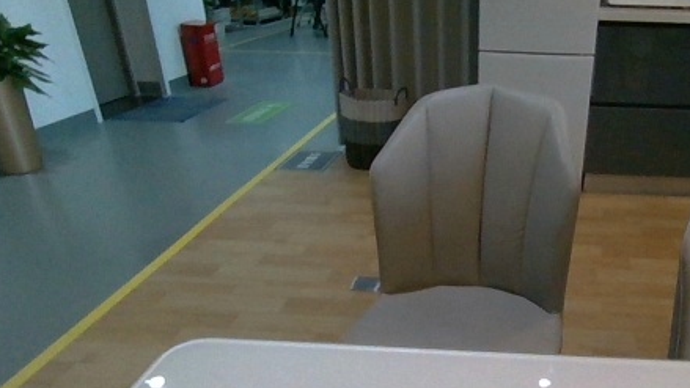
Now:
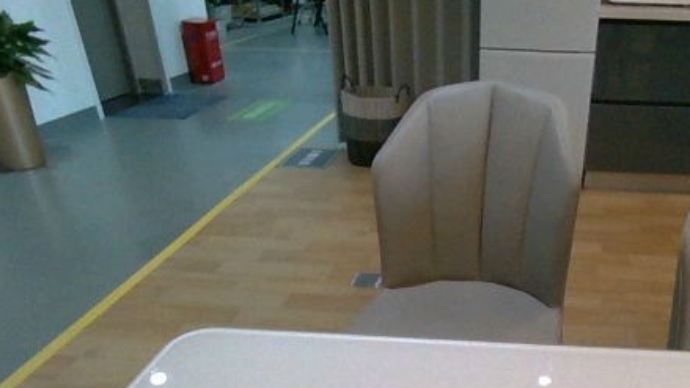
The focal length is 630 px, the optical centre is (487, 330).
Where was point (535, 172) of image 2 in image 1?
[534, 176]
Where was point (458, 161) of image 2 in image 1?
[456, 165]
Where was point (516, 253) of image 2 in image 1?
[515, 258]
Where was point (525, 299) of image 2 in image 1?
[525, 304]
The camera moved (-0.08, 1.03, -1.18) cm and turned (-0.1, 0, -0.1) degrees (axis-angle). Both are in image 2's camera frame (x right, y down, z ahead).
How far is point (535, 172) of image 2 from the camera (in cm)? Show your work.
In image 1: (534, 176)
Lens distortion: small
With the camera's turn undone = (534, 176) rotated by (0.1, 0, 0.1) degrees = (534, 175)
Disparity in y = 175 − 172 = 3 px, too small to triangulate
Estimated depth ≈ 139.7 cm
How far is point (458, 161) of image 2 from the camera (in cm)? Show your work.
In image 1: (456, 165)
Lens distortion: small
With the camera's turn undone = (456, 165) rotated by (0.1, 0, 0.1) degrees = (456, 164)
Disparity in y = 164 − 161 = 3 px, too small to triangulate
Estimated depth ≈ 145.2 cm
